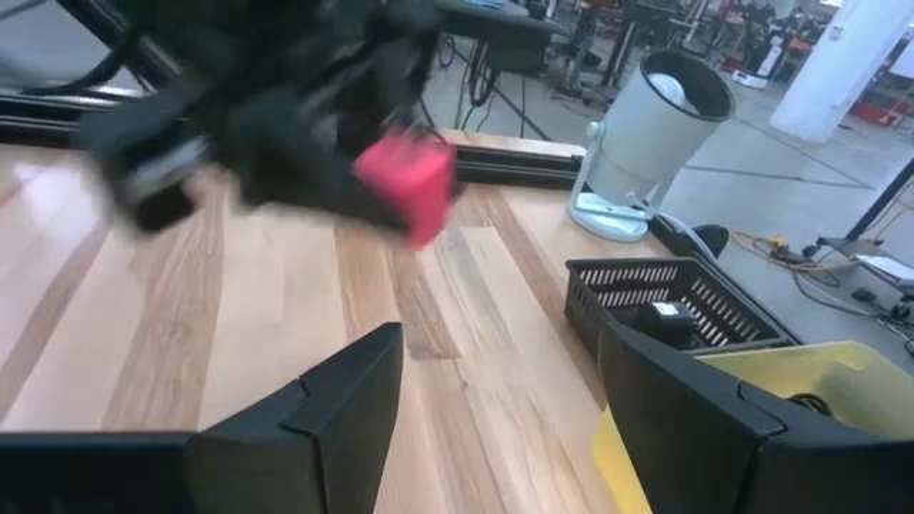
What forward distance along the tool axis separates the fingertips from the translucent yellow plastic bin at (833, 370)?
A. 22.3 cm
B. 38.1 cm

A. 22.3 cm

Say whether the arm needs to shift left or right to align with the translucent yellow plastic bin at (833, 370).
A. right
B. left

A. right

